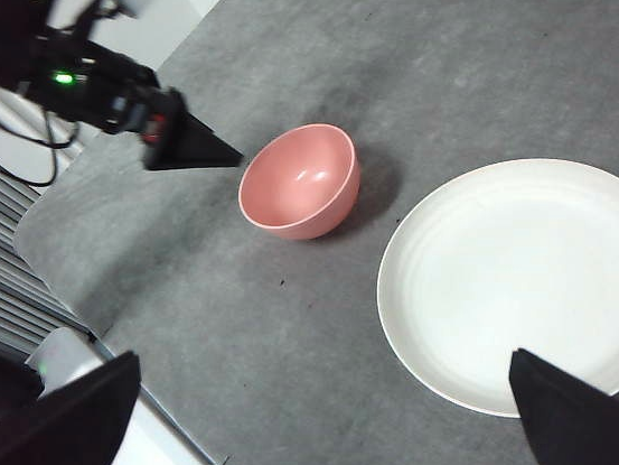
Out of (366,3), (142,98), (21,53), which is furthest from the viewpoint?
(366,3)

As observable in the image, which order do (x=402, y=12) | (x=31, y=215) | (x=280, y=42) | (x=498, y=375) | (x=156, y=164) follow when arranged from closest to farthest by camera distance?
(x=498, y=375), (x=156, y=164), (x=402, y=12), (x=280, y=42), (x=31, y=215)

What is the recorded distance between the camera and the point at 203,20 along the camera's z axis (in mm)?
855

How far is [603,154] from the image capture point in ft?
1.293

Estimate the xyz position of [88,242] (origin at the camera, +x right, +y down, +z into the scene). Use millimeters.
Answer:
(-281, 13, 656)

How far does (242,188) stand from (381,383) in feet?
0.743

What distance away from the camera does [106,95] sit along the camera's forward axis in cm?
41.3

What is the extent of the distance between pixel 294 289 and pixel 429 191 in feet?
0.498

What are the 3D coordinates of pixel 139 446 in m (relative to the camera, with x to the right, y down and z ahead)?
(-0.165, 0.208, 0.492)

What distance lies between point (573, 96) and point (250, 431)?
39.4cm

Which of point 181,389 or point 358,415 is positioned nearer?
point 358,415

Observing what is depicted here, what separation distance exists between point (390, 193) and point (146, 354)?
28.8 centimetres

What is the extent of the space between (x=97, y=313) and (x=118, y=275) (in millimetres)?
48

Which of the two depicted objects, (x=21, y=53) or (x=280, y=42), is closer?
(x=21, y=53)

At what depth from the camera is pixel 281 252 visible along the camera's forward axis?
49.9 cm

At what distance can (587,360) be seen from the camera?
0.317 metres

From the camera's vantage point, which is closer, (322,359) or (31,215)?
(322,359)

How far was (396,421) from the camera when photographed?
356 mm

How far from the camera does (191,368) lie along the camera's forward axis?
0.469m

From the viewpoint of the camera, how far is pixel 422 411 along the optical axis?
0.352 m

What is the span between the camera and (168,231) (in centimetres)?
59.6

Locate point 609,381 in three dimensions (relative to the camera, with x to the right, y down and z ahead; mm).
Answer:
(179, 89, 296)

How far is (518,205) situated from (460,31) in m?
0.249
